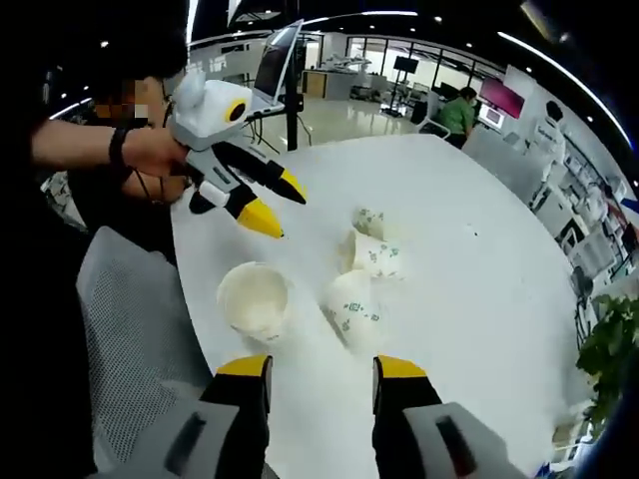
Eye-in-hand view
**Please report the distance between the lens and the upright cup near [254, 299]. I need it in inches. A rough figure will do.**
8 inches

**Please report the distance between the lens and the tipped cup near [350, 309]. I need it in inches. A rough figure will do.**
9 inches

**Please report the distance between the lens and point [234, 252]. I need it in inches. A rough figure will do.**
13 inches

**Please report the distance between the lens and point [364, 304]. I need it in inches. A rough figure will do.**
9 inches

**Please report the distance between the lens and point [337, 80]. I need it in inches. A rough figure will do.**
132 inches

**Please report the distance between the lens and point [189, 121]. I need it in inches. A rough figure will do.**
5 inches

